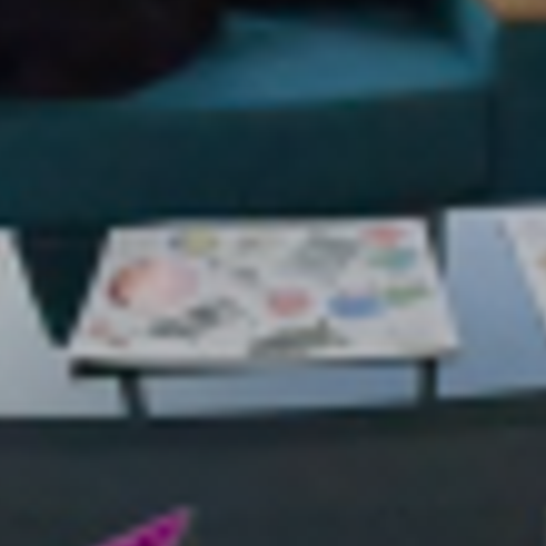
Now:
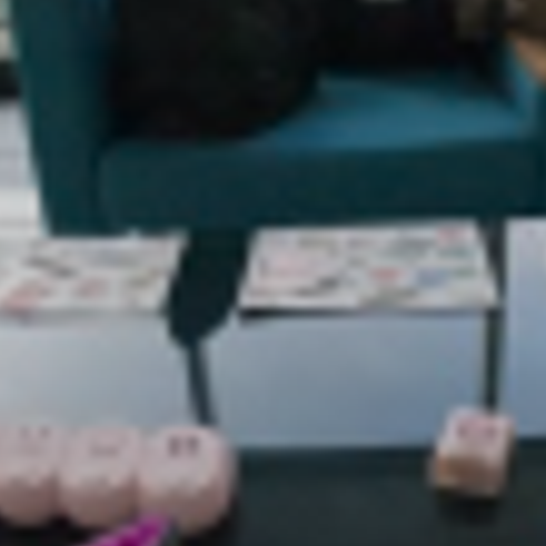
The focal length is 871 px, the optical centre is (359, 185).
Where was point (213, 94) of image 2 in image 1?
[86, 36]
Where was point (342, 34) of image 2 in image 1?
out of view
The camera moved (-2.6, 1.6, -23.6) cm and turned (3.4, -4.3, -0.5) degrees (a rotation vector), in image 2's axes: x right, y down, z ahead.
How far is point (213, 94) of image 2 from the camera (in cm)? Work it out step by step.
Same point in image 1: (86, 36)
Lens distortion: too large to triangulate
Depth by eye ≈ 113.5 cm
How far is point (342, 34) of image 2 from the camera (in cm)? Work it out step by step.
Same point in image 1: out of view, so can't triangulate
Depth by eye ≈ 145.8 cm
